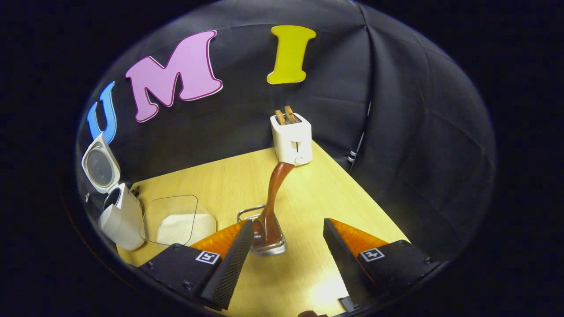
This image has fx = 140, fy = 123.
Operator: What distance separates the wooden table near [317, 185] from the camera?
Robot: Roughly 41.4 cm from the viewpoint.
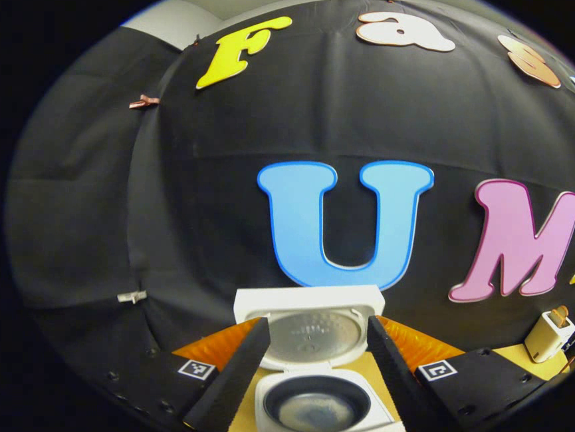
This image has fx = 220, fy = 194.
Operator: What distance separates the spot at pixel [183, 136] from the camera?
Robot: Roughly 51.3 cm from the viewpoint.
